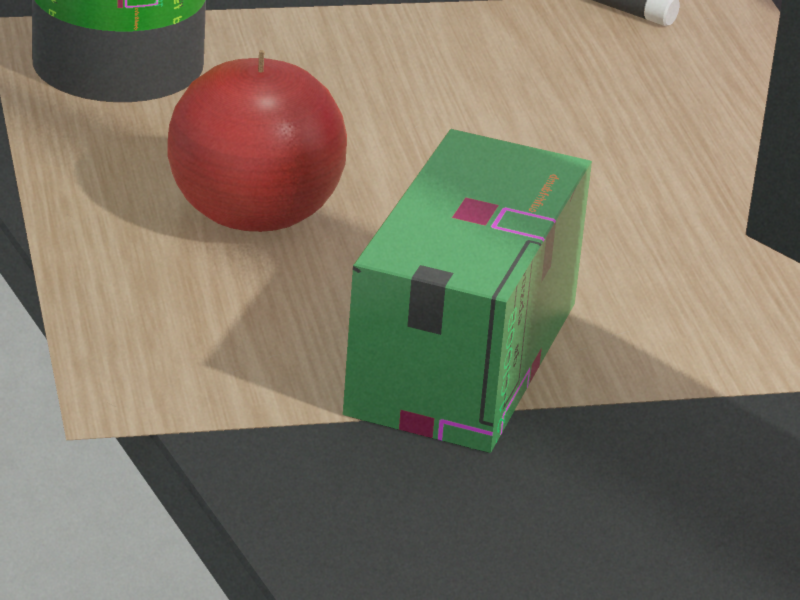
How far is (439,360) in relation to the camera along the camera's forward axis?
1.155 meters

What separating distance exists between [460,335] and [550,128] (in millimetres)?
290

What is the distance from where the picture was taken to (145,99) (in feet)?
4.615

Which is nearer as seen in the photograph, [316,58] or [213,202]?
[213,202]

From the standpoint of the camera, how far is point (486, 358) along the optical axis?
1.146 meters

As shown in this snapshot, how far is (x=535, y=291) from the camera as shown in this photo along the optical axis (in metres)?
1.180

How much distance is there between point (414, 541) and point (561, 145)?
339 mm

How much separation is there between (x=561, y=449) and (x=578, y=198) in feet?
0.383

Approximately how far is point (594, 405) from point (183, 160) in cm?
22.3

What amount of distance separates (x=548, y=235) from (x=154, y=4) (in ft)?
0.975

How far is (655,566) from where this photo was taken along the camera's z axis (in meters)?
1.114

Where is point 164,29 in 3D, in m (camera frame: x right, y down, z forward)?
(-0.117, -0.134, 1.391)

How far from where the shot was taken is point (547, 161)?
122.8 cm

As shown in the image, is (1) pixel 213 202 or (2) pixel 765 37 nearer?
(1) pixel 213 202

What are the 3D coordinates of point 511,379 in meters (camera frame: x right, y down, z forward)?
(0.047, 0.033, 1.175)

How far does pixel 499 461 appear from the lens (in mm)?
1167

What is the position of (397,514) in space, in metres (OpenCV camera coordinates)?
(-0.001, 0.087, 1.131)

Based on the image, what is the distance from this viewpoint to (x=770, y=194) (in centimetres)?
116.3

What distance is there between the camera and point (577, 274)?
4.139 ft

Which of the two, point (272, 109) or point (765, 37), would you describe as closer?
point (272, 109)

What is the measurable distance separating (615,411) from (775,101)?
15.5 centimetres
